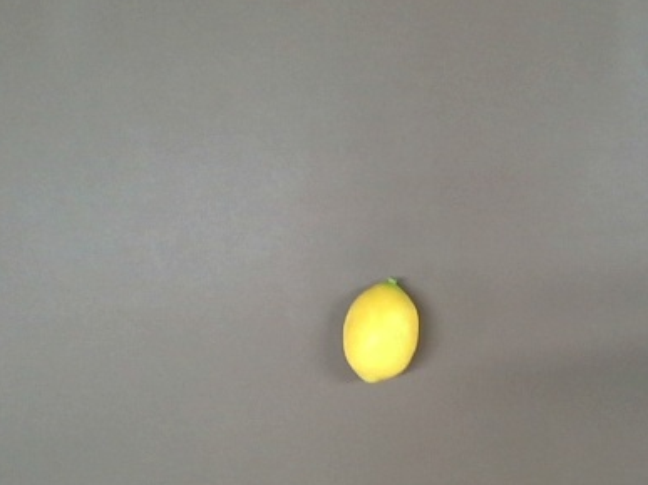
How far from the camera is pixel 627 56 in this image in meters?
0.578

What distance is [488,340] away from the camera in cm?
59.5

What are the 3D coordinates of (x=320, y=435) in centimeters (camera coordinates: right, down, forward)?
(-0.3, 18.5, 61.5)

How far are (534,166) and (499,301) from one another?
13.0cm

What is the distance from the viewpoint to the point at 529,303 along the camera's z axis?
1.936 ft

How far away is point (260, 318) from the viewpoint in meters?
0.621

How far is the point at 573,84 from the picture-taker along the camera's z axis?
58.5cm

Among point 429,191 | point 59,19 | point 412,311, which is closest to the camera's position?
point 412,311

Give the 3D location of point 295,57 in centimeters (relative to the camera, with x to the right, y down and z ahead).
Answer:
(-2.4, -17.0, 61.6)

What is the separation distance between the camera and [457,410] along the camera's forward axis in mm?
599

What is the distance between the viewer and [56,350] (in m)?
0.645

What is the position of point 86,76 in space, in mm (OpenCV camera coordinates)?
(-218, -153, 640)

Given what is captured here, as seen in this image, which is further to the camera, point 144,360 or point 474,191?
point 144,360

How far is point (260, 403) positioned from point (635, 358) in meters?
0.359

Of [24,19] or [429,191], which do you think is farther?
[24,19]

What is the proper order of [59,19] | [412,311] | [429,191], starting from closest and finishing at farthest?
[412,311] < [429,191] < [59,19]

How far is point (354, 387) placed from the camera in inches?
24.05

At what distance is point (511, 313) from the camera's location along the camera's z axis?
59.2cm

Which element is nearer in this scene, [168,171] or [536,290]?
[536,290]

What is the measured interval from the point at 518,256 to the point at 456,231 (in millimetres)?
63

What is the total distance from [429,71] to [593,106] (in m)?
0.155

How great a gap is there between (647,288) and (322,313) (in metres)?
0.307

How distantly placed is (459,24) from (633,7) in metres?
0.161
